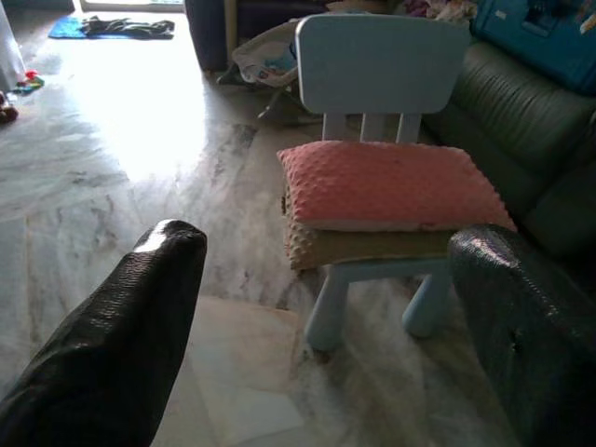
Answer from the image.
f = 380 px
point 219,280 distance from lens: 104 cm.
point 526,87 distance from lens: 115 cm.
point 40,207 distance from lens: 118 cm.
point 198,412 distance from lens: 80 cm.
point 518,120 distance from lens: 116 cm.
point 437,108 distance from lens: 87 cm.
